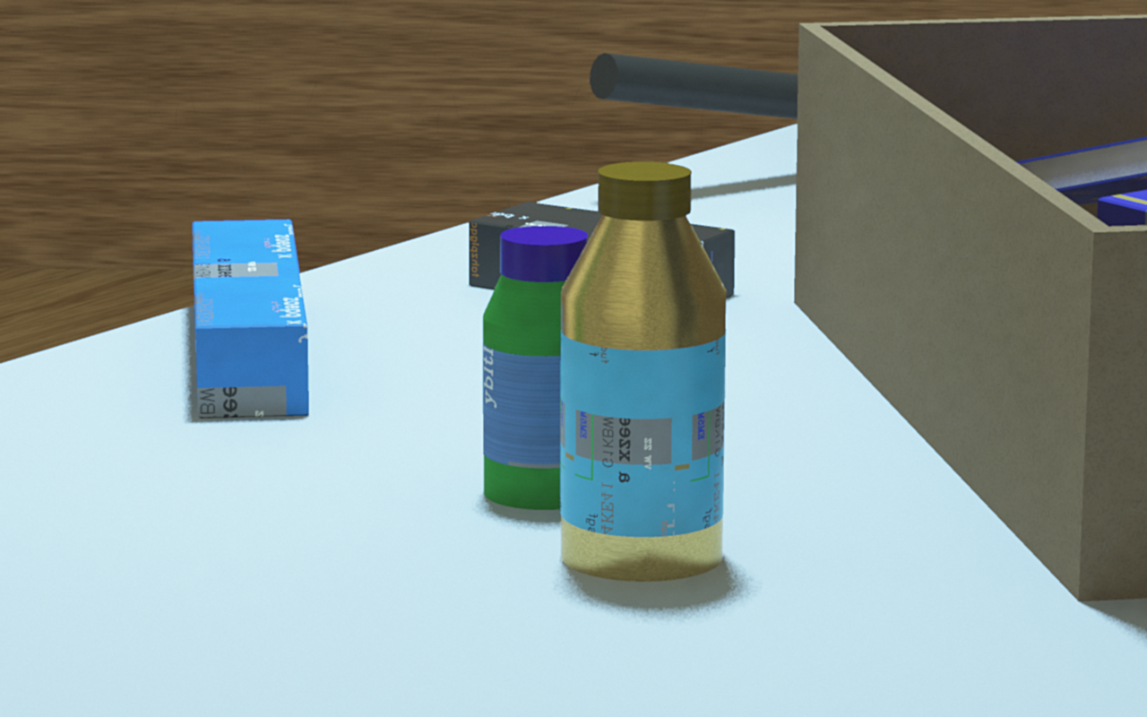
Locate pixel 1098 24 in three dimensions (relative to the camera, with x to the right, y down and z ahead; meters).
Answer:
(0.221, -0.141, 1.477)

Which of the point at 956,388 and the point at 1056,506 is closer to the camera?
the point at 1056,506

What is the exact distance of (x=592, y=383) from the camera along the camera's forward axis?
3.670 feet

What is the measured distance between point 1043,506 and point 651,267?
0.15 meters

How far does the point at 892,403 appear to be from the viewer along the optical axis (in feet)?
4.37

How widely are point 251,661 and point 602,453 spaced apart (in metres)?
0.14

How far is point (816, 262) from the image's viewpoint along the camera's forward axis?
57.01 inches

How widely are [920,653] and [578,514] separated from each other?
0.13m

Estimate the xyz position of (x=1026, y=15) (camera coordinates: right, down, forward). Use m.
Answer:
(0.640, -0.484, 4.955)

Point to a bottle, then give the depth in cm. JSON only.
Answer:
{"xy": [642, 386], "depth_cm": 111.3}

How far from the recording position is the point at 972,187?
1.21 m

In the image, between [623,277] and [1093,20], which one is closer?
[623,277]

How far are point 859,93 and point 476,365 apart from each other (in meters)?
0.19

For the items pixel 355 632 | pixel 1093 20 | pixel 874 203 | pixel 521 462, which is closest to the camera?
pixel 355 632

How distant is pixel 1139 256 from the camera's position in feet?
3.56

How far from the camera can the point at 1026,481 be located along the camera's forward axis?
3.816ft

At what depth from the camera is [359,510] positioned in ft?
3.95

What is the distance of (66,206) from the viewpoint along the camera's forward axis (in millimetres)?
5088
